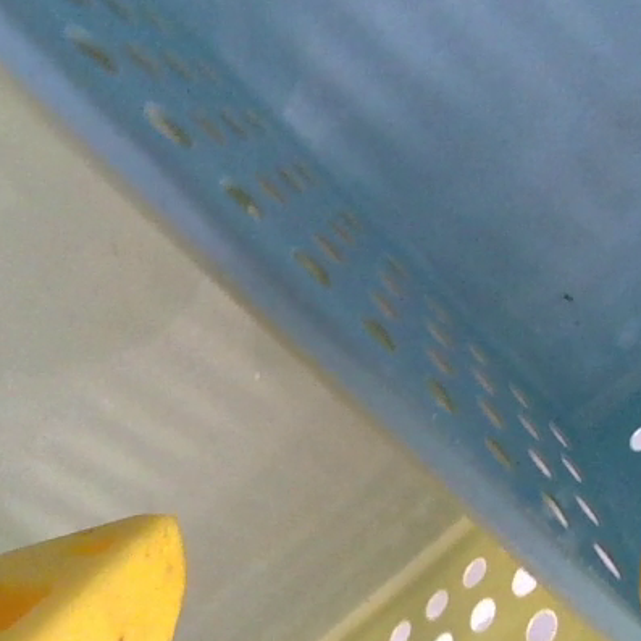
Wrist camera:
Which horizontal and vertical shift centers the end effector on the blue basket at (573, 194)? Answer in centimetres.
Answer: 4.2 to the right; 2.7 up
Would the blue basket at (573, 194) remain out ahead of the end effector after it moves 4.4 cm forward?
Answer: yep
